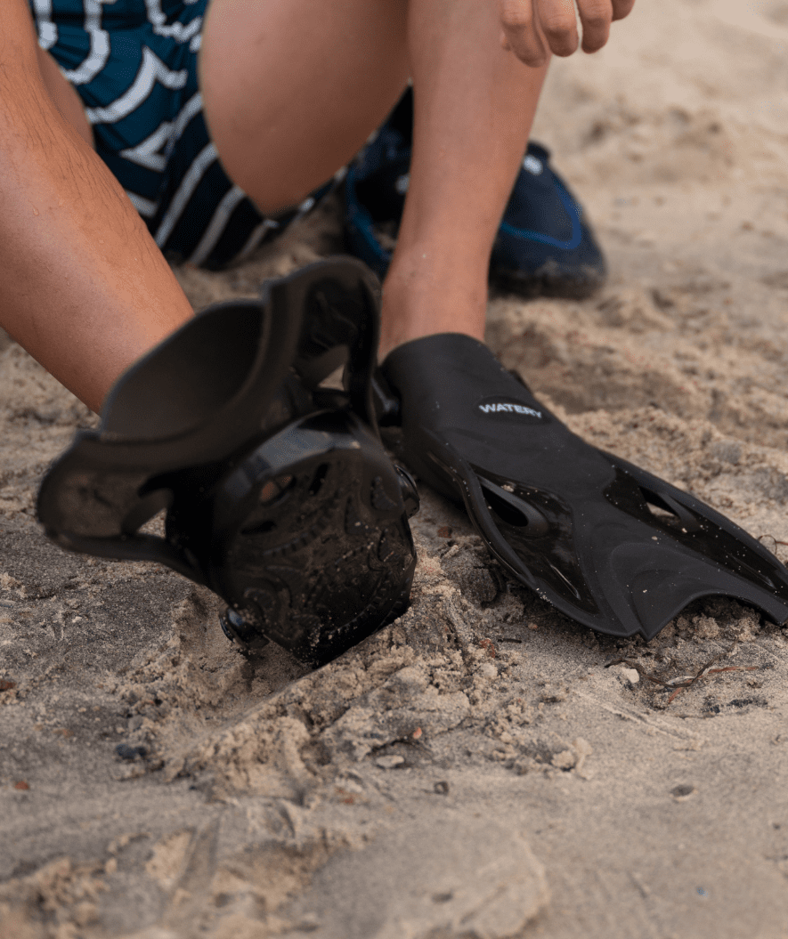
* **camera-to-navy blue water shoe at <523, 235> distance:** 109 centimeters
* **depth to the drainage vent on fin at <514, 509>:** 74 centimeters
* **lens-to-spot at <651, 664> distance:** 67 centimeters
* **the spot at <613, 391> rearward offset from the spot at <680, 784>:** 37 centimeters
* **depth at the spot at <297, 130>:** 88 centimeters
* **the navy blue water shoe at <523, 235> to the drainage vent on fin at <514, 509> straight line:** 43 centimeters
